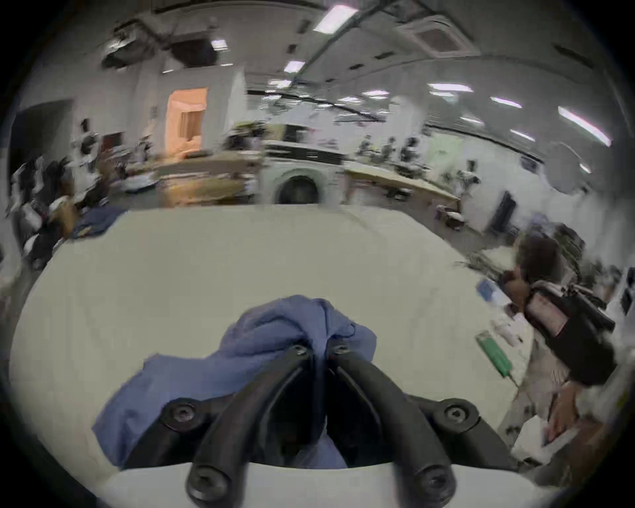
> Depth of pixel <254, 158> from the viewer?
Approximately 110.1 cm.
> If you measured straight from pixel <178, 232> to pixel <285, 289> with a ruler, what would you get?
They're about 45.8 cm apart.
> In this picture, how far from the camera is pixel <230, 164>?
Looks like 108.2 cm.
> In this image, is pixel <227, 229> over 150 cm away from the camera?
nope
